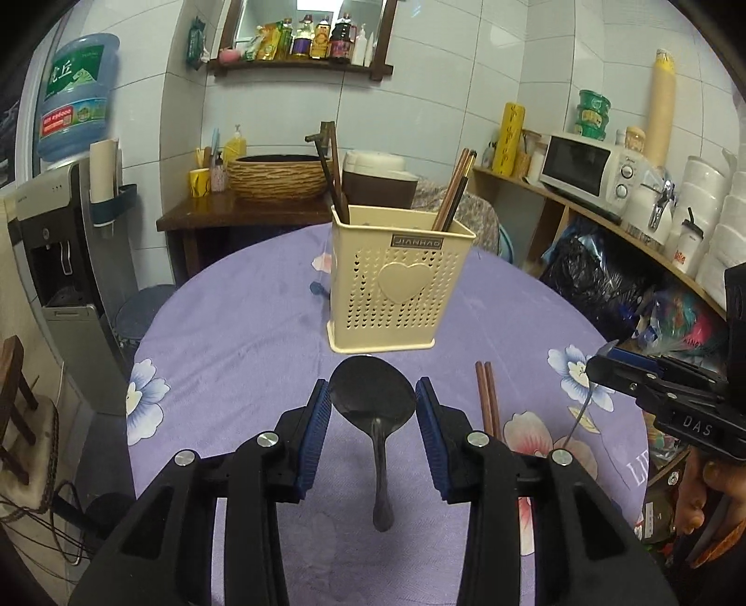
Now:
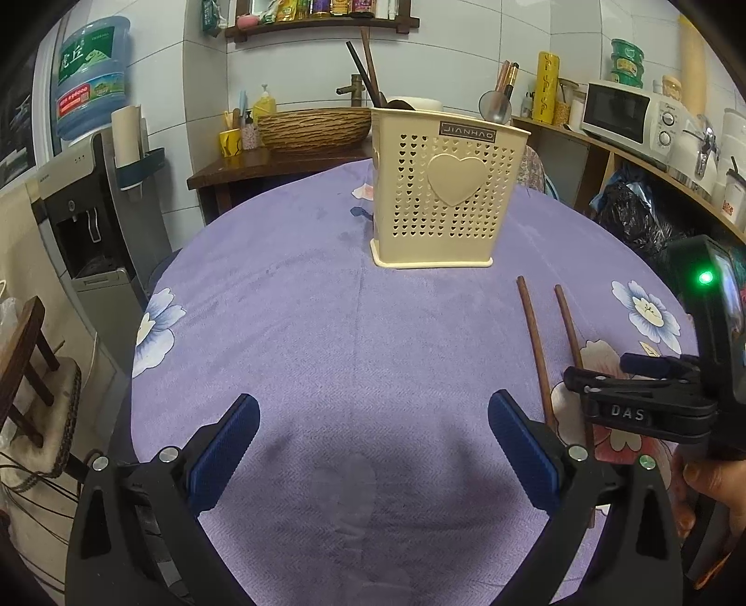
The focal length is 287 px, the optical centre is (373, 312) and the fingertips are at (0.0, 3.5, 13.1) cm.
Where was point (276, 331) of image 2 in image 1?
[250, 412]
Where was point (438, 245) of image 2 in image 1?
[385, 334]
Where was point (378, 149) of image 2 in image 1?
[337, 257]
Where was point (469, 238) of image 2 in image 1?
[413, 327]
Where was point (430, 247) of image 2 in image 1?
[378, 335]
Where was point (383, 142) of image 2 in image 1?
[341, 252]
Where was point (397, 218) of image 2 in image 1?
[350, 315]
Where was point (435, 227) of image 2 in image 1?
[383, 320]
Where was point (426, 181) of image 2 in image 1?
[377, 285]
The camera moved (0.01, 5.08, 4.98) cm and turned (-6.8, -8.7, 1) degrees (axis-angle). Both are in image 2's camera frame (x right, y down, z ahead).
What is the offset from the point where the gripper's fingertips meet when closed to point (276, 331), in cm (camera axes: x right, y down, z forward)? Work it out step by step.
Same point in image 1: (250, 412)
Lens distortion: too large to triangulate
Depth by eye ≈ 21.3 cm
Right of the camera ≈ -7.5 cm
Down from the camera ≈ 1.4 cm
From the fingertips = (right, down, depth) − fingertips = (-7.5, 1.4, 21.3) − (0.0, 3.5, 13.1) = (-7.5, -2.1, 8.2) cm
Is that point where the fingertips would close? no
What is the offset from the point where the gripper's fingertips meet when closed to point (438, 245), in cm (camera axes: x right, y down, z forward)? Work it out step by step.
Same point in image 1: (385, 334)
Lens distortion: small
With the camera's turn undone = (385, 334) rotated by (6.8, 8.7, -1) degrees = (429, 299)
Disparity in y = 299 − 245 = 54 px
Pixels from centre = 299 − 312 = -13 px
Depth = (focal length × move down − pixels from centre × move ahead) ÷ disparity = (287 × 5.08 − (-13) × 4.98) ÷ 54 = (1457.96 − (-64.74)) ÷ 54 = 1522.7 ÷ 54 = 28.2 cm
Right of the camera ≈ 6.5 cm
Down from the camera ≈ -6.8 cm
From the fingertips = (right, down, depth) − fingertips = (6.5, -6.8, 28.2) − (0.0, 3.5, 13.1) = (6.5, -10.3, 15.1) cm
Is that point where the fingertips would close? no
